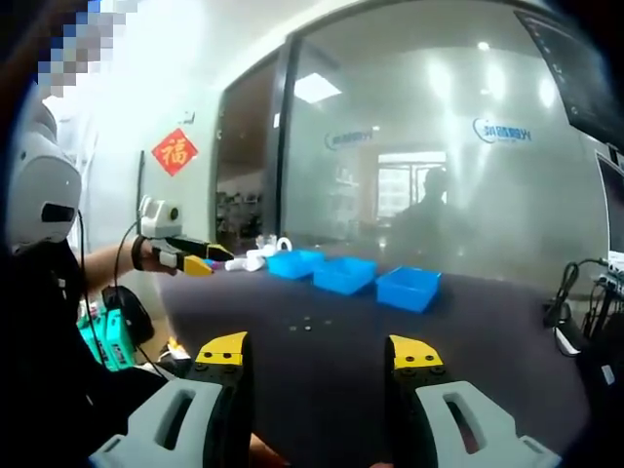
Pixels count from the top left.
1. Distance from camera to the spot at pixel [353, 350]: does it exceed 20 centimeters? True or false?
True
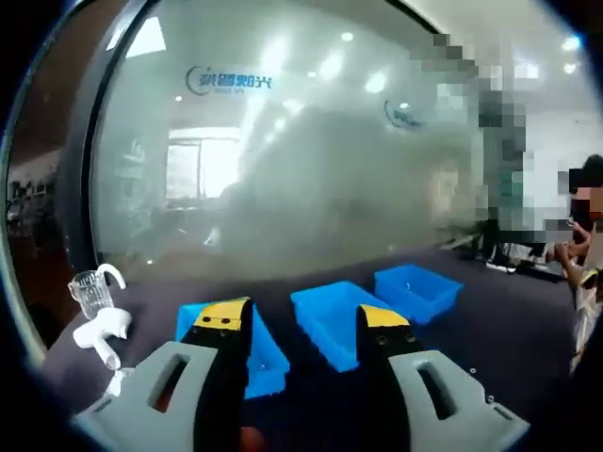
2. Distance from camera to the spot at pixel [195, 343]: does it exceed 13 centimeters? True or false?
False
